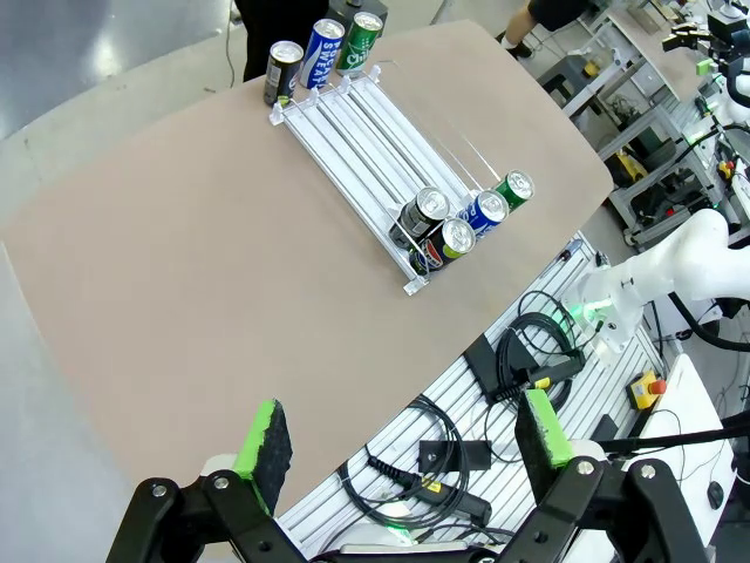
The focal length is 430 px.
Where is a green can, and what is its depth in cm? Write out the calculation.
Pixel: (517, 188)
Opposite edges: (507, 175), (525, 201)
Apparent size = √((525 - 507)² + (201 - 175)²) = 32 px
Real size ≈ 4.8 cm
Depth = focal length × real size / apparent size = 430 × 4.8 / 32 = 64.5 cm
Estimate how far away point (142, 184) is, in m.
0.564
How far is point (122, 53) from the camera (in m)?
1.566
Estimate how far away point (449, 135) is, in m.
0.791
